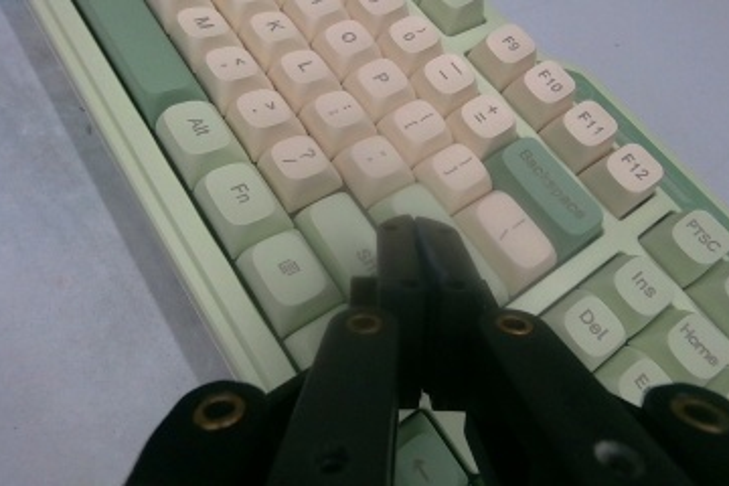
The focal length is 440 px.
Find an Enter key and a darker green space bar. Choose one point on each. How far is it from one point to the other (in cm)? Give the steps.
Enter key: pixel (529, 175), depth: about 12.5 cm
Darker green space bar: pixel (156, 75), depth: about 12.2 cm
Offset in the image plane: about 10.8 cm
Depth offset = 12.5 - 12.2 = 0.3 cm
Distance = sqrt(offset in the image plane^2 + depth offset^2) = sqrt(10.8^2 + 0.3^2) = 10.8 cm
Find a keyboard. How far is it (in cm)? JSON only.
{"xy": [304, 118], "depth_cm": 12.8}
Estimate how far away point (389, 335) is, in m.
0.070
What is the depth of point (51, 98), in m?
0.144
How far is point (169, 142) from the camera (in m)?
0.116
